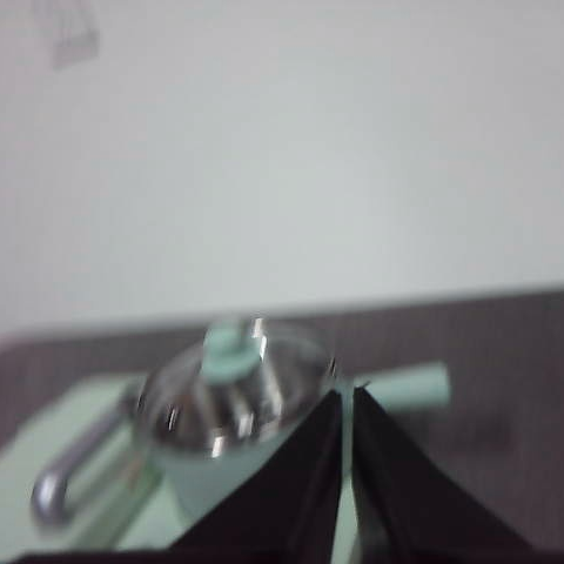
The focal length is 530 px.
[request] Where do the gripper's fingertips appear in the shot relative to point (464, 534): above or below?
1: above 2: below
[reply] 1
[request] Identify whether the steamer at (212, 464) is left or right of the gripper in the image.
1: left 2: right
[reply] 1
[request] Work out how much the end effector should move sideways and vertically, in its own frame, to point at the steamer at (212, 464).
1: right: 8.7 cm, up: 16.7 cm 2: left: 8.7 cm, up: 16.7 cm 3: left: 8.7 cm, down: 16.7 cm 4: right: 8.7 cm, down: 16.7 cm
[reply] 3
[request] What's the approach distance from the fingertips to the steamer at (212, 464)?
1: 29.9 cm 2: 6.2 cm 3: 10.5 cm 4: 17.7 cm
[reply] 4
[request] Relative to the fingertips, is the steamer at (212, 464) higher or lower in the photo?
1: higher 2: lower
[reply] 2
